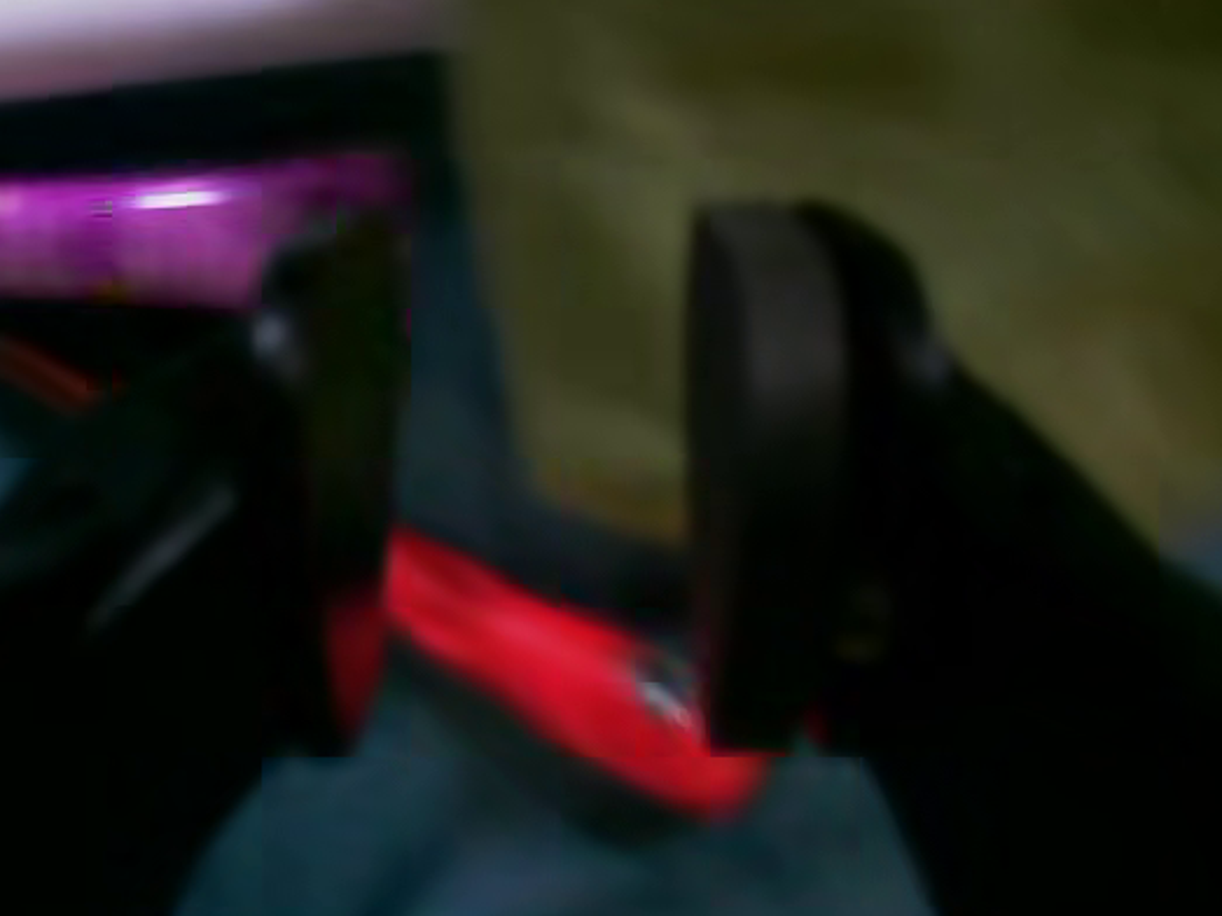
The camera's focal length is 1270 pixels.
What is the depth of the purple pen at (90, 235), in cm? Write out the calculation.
Actual span ≈ 1.7 cm
Opposite edges: (87, 177), (95, 302)
Apparent span = √((95 - 87)² + (302 - 177)²) = 125 px
Distance from the camera = focal length · actual span / apparent span = 1270 · 1.7 / 125 = 17.3 cm
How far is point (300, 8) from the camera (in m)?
0.166
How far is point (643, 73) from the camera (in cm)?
14.0
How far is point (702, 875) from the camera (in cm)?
19.3
